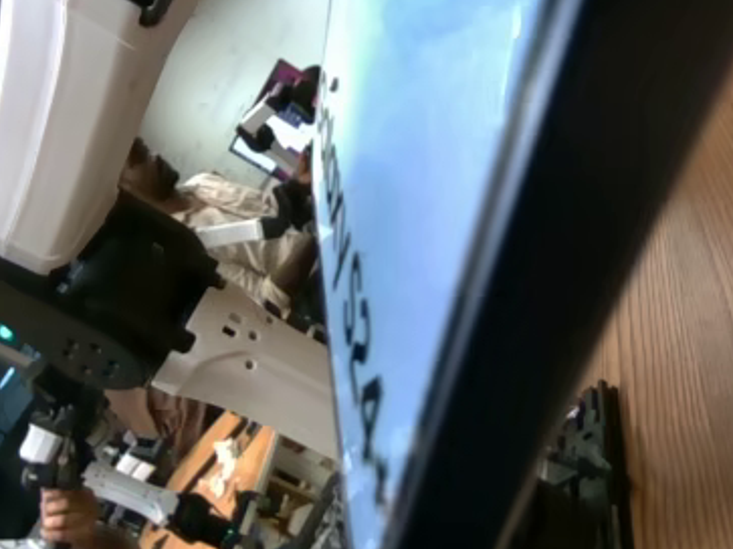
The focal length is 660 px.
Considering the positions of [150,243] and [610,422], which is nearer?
[150,243]

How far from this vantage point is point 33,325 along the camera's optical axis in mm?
359

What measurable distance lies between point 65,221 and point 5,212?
2.7 centimetres

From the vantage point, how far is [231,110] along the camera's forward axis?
3634 millimetres

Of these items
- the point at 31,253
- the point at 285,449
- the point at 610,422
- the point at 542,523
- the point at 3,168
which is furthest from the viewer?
the point at 285,449

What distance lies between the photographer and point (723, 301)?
0.53 m

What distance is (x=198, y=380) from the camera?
39.4 centimetres

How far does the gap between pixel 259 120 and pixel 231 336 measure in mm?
2137

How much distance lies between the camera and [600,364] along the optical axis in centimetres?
64.1

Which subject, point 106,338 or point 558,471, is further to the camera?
point 558,471

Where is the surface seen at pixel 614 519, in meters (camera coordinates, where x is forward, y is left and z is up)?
(0.494, -0.192, -0.189)

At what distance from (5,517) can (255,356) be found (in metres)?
4.38

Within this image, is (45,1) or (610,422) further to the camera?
(610,422)

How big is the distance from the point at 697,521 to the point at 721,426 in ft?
0.24

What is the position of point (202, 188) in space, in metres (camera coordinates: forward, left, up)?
(2.111, 0.517, 0.273)

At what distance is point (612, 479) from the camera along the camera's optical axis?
20.52 inches

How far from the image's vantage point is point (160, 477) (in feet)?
8.32

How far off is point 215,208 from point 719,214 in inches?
64.88

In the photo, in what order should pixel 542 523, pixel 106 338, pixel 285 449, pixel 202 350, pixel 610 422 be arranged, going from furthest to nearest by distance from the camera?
pixel 285 449 → pixel 610 422 → pixel 542 523 → pixel 202 350 → pixel 106 338

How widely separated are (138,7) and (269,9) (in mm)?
3516

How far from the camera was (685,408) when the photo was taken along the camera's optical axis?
511mm

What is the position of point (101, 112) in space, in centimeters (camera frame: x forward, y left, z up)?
(27.0, 10.7, 6.6)

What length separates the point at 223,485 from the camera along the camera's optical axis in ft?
5.93
